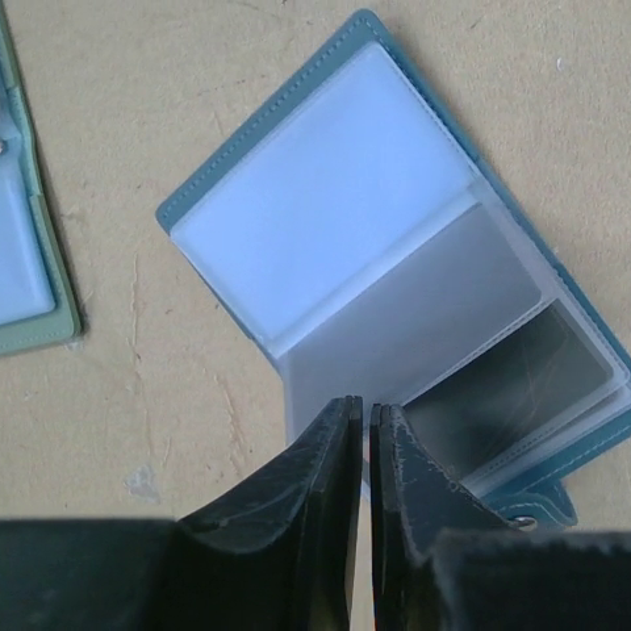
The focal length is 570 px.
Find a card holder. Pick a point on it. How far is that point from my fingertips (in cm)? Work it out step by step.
Where the fingertips would meet: pixel (367, 412), depth ≈ 14.8 cm
Card holder: pixel (347, 224), depth ≈ 18.4 cm
Forward = object depth - fingertip depth = 18.4 - 14.8 = 3.6 cm
Right of the fingertips ≈ -0.8 cm
Down from the fingertips ≈ -5.5 cm
Straight-line distance = sqrt(forward^2 + right^2 + down^2) = sqrt(3.6^2 + (-0.8)^2 + (-5.5)^2) = 6.6 cm
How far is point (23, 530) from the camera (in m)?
0.033
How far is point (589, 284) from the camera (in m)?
0.182
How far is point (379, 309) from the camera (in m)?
0.180
